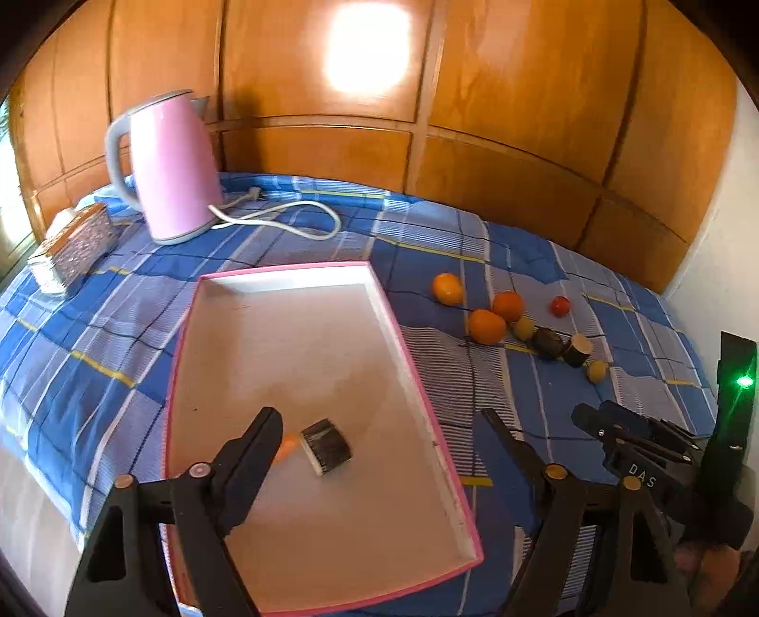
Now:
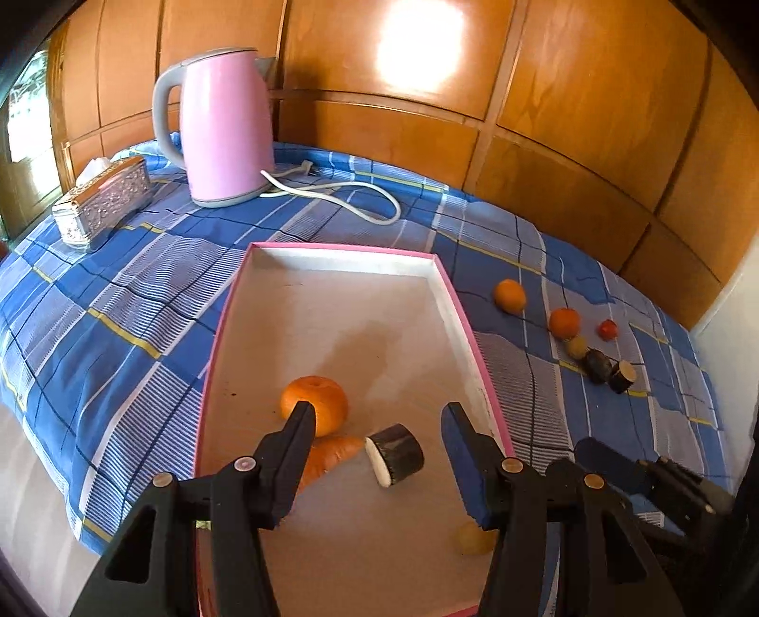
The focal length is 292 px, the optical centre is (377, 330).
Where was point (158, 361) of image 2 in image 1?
[133, 389]
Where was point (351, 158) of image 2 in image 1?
[294, 178]
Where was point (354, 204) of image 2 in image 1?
[297, 224]
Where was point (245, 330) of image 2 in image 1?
[202, 353]
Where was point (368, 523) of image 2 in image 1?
[315, 510]
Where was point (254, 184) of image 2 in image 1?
[205, 218]
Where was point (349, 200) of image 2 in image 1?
[293, 221]
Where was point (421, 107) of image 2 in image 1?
[354, 119]
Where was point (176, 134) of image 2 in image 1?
[130, 178]
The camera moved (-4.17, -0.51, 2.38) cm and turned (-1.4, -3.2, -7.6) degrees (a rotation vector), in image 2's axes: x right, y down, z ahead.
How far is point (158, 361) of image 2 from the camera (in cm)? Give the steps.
In image 1: (133, 389)
Lens distortion: too large to triangulate
Depth ≈ 18.5 cm
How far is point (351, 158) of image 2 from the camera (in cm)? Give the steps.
In image 1: (294, 178)
Lens distortion: too large to triangulate
Depth ≈ 45.3 cm
